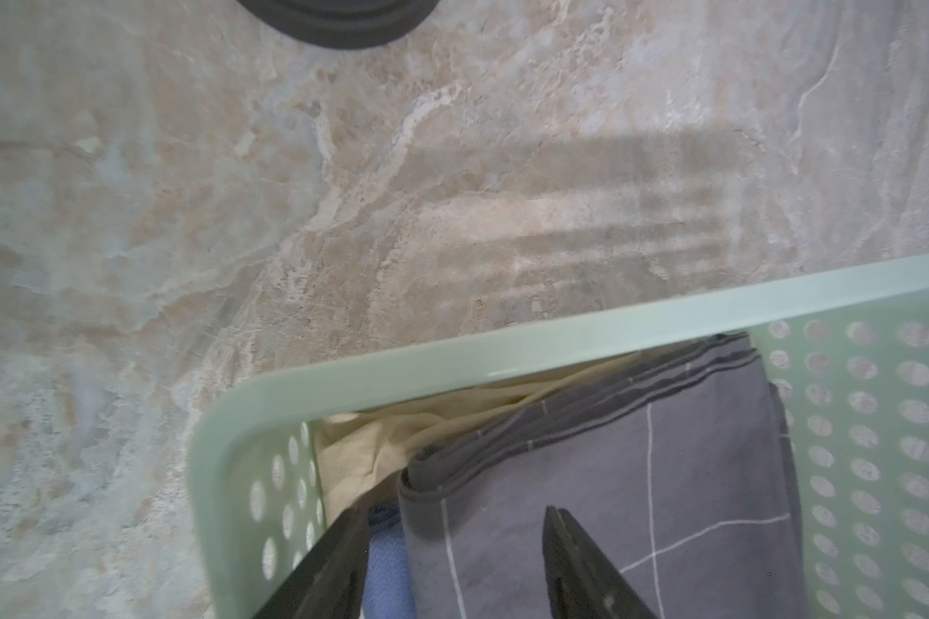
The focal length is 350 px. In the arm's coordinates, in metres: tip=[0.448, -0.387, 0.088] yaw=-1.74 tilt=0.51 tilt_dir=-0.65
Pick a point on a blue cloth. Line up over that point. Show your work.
Blue cloth: at (389, 563)
Where the gripper would land: (426, 428)
Gap right in the picture ≈ -0.019 m
Gap up in the picture ≈ -0.031 m
Picture right, in the arm's axes = (cos(yaw), sin(yaw)) = (cos(-1.74), sin(-1.74)) = (-0.168, -0.986)
Picture up, in the arm's axes = (-sin(yaw), cos(yaw)) = (0.986, -0.168)
Move = gap right × picture right + gap up × picture up = -0.019 × (-0.168, -0.986) + (-0.031) × (0.986, -0.168) = (-0.027, 0.024) m
Goal = tip + move = (0.448, -0.387) + (-0.027, 0.024) = (0.421, -0.363) m
Length of the move = √((-0.027)² + 0.024²) = 0.036 m
Lined up already (within 0.02 m)? 0.036 ≥ 0.02, so no
